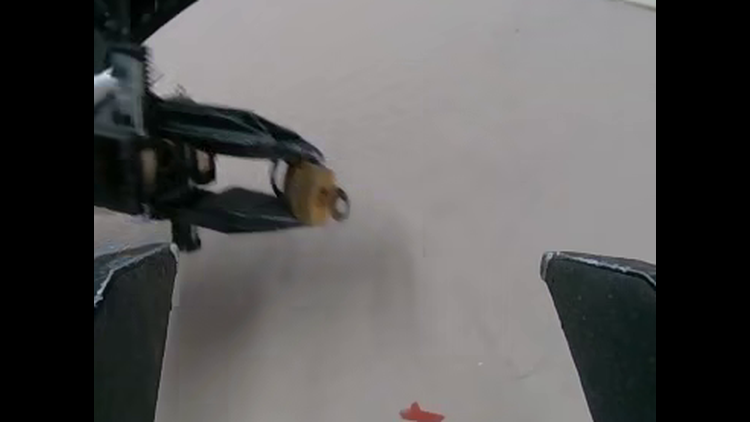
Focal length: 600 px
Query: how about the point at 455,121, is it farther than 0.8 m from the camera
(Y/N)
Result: N
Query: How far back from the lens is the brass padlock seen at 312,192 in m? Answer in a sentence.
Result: In camera coordinates, the brass padlock seen at 312,192 has a depth of 0.255 m.
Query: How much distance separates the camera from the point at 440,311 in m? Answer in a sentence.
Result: The range from the camera to the point at 440,311 is 0.246 m.
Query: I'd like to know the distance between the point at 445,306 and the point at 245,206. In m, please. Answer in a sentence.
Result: The vector from the point at 445,306 to the point at 245,206 has a length of 0.093 m.
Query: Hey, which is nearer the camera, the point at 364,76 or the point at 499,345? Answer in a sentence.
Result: Of the point at 364,76 and the point at 499,345, the one in front from the camera's view is the point at 499,345.
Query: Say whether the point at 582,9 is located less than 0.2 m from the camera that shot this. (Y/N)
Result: N
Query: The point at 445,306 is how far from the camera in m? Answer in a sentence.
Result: The point at 445,306 lies at roughly 0.248 m from the camera.
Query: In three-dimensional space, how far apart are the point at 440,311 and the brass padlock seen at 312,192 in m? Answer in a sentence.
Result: The segment joining the point at 440,311 and the brass padlock seen at 312,192 has a length of 0.072 m.
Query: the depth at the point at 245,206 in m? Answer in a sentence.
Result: The point at 245,206 appears at a camera distance of 0.253 m.
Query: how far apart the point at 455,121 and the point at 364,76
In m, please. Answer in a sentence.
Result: The distance from the point at 455,121 to the point at 364,76 is 0.092 m.
